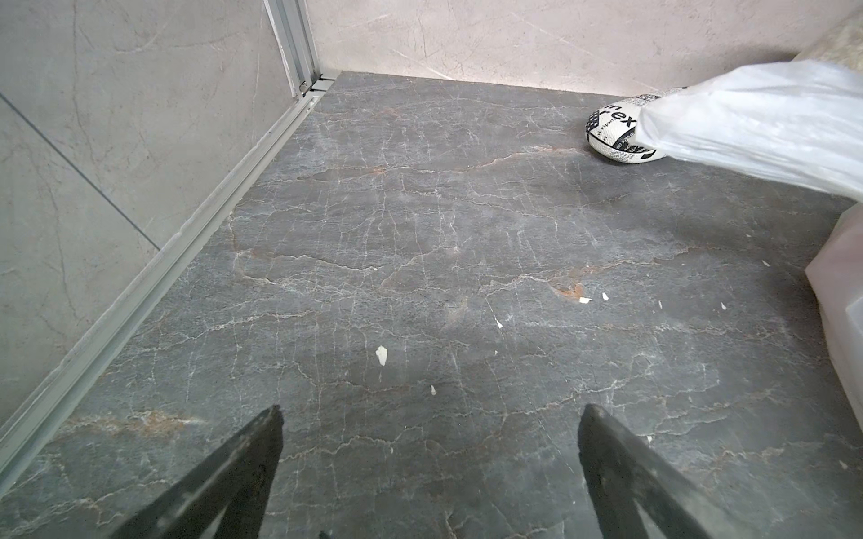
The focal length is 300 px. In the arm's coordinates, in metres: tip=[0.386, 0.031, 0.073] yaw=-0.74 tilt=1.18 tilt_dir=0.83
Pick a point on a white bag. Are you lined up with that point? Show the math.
White bag: pixel (771, 120)
Going straight down, the gripper lands at: (430, 462)
Offset right in the picture ≈ 0.176 m
Offset up in the picture ≈ 0.127 m
Picture right, in the arm's axes = (cos(yaw), sin(yaw)) = (cos(-0.74), sin(-0.74)) = (0.738, -0.674)
Picture up, in the arm's axes = (-sin(yaw), cos(yaw)) = (0.674, 0.738)
Move = offset right * picture right + offset up * picture up = 0.176 * (0.738, -0.674) + 0.127 * (0.674, 0.738) = (0.215, -0.025) m
Target = tip + move = (0.386, 0.031) + (0.215, -0.025) = (0.601, 0.006) m
Distance to move = sqrt(0.215^2 + (-0.025)^2) = 0.216 m
Lined up (within 0.02 m)? 0.216 >= 0.02, so no
